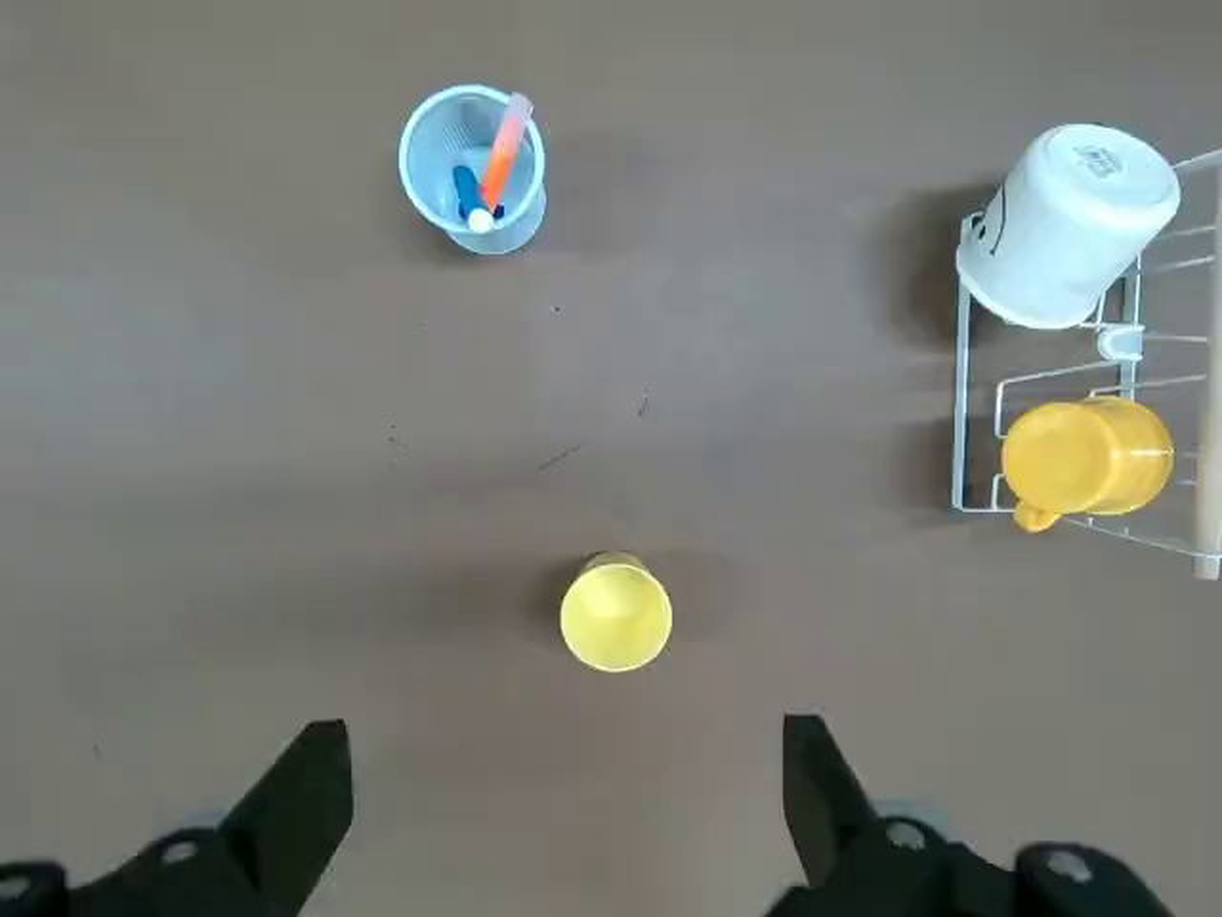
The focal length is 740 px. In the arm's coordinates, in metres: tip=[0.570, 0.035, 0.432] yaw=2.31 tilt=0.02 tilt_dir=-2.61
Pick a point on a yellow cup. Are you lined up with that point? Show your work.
Yellow cup: pixel (615, 616)
Going straight down, the gripper lands at: (602, 480)
Offset right in the picture ≈ 0.009 m
Offset up in the picture ≈ -0.092 m
Picture right, in the arm's axes = (cos(yaw), sin(yaw)) = (cos(2.31), sin(2.31)) = (-0.674, 0.739)
Picture up, in the arm's axes = (-sin(yaw), cos(yaw)) = (-0.739, -0.674)
Move = offset right · picture right + offset up · picture up = 0.009 · (-0.674, 0.739) + (-0.092) · (-0.739, -0.674) = (0.062, 0.069) m
New position = tip + move = (0.570, 0.035) + (0.062, 0.069) = (0.632, 0.104) m
Length of the move = √(0.062² + 0.069²) = 0.093 m
Lined up (within 0.02 m)? 0.093 ≥ 0.02, so no
